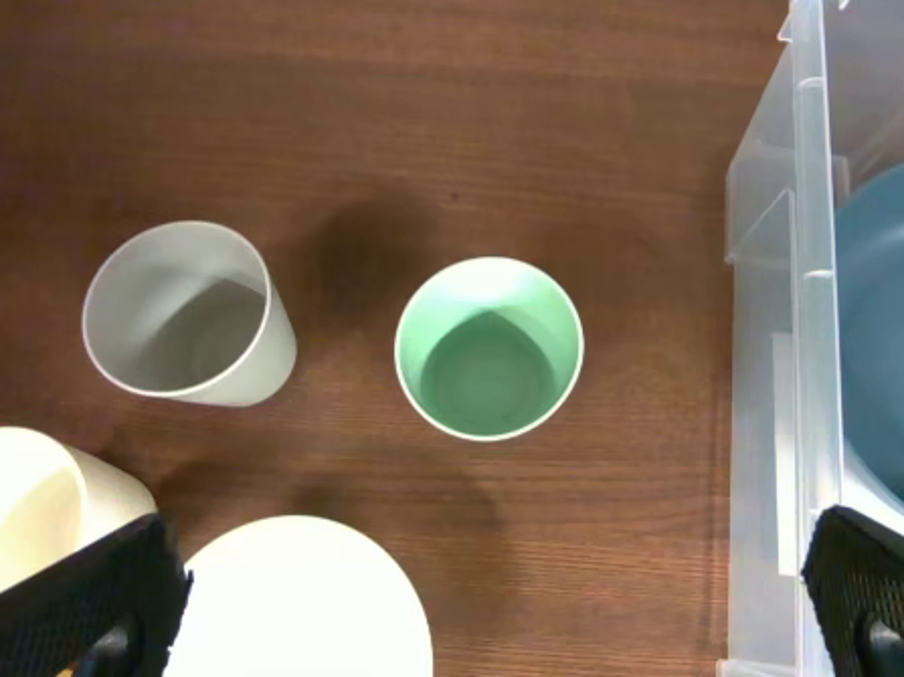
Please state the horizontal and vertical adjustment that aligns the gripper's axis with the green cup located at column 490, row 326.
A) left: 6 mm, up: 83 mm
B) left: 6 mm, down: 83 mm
B
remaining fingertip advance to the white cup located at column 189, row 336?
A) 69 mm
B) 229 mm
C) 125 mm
B
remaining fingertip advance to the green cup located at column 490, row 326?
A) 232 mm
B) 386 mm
A
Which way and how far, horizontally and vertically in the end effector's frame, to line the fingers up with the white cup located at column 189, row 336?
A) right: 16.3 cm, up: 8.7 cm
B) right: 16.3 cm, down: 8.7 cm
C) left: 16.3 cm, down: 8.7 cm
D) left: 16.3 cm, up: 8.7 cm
C
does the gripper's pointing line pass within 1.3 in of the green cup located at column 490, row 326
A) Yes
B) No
B
